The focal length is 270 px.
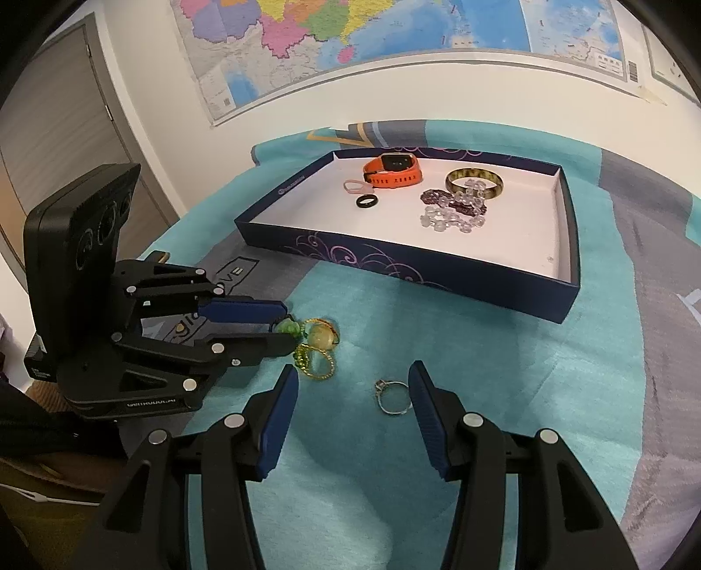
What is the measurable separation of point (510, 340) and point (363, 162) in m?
0.293

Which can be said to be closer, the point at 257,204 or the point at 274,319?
the point at 274,319

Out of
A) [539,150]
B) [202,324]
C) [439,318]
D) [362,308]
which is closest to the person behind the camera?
[439,318]

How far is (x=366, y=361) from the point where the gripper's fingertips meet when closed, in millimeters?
19

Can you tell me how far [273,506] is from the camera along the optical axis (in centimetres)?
10.2

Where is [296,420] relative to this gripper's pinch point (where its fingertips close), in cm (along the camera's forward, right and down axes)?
(0.3, -3.1, 2.6)

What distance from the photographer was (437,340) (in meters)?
0.143

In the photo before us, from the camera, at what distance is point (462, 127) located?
0.945 feet

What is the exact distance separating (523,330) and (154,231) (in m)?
1.550

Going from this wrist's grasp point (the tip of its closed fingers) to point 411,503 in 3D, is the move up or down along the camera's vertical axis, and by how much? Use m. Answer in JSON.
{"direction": "down", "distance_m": 0.050}

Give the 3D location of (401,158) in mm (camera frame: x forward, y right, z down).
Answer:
(282, 59, -172)

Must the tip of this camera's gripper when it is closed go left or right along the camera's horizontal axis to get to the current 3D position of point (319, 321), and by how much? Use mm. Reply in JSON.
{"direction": "left", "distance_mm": 20}

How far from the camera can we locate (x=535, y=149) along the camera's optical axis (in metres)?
0.241

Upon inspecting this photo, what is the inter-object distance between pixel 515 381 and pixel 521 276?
5.4 centimetres

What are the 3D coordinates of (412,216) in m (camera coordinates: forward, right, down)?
(0.226, 0.053, -0.078)

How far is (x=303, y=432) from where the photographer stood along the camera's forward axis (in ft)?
0.418

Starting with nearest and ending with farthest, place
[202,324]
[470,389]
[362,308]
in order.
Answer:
[470,389] < [362,308] < [202,324]

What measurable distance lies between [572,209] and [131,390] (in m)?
0.298

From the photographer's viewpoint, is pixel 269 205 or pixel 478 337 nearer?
pixel 478 337

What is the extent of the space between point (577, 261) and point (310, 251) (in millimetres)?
194

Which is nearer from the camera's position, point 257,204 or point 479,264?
point 479,264

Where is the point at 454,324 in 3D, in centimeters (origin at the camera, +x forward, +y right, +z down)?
(14.6, 5.9, 1.2)

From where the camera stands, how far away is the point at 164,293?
145mm

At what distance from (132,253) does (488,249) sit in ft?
4.958

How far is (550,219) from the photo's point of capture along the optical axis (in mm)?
181

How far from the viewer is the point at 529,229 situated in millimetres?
180

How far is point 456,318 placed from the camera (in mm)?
149
